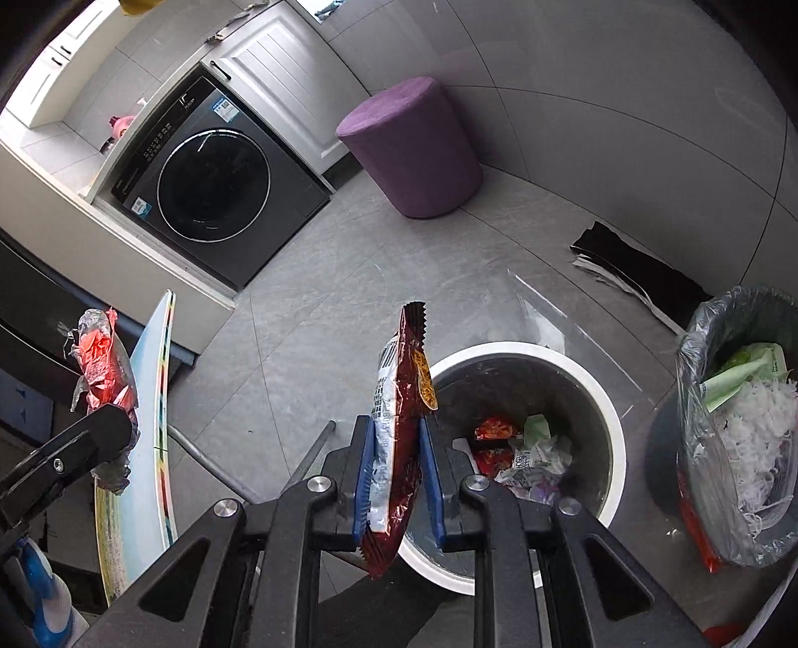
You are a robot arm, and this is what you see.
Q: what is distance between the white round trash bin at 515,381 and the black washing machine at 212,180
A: approx. 123.5 centimetres
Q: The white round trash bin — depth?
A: approx. 31.9 centimetres
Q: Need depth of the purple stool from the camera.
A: approx. 59.3 centimetres
